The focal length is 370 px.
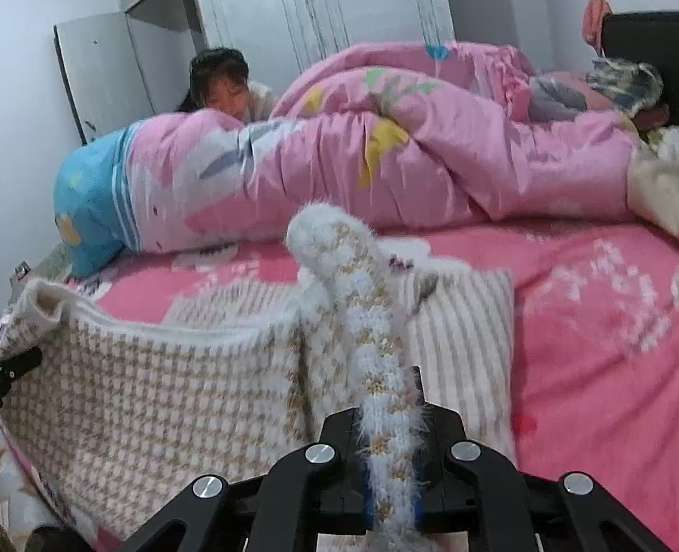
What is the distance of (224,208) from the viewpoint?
631mm

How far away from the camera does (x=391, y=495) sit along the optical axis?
0.066 m

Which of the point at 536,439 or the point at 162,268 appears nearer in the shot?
the point at 536,439

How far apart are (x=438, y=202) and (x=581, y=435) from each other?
1.290ft

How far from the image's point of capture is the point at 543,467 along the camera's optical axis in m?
0.210

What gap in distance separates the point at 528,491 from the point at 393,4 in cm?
243.9

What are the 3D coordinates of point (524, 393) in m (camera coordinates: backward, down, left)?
(-0.273, 0.101, -0.156)

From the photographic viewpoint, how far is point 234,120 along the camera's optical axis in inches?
26.61

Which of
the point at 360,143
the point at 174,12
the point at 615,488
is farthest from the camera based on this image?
the point at 174,12

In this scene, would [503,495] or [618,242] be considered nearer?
[503,495]

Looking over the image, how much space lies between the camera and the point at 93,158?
30.42 inches

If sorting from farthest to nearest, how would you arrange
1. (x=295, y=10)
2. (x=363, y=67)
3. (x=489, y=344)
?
(x=295, y=10) → (x=363, y=67) → (x=489, y=344)

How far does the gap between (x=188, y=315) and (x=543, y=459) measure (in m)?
0.431

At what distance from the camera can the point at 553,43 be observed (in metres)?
1.826

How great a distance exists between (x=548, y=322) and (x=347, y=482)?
32.6 cm

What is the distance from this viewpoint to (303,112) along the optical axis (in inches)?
26.11

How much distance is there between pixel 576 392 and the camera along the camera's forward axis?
0.253 m

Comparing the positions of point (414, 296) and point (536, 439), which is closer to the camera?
point (536, 439)

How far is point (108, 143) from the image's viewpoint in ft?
2.552

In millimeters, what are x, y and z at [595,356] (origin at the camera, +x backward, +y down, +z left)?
(-273, 73, -235)

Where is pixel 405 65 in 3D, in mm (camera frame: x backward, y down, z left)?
(-626, -415, -116)

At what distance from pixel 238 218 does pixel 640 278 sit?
0.629m

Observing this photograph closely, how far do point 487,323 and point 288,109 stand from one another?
2.202 feet
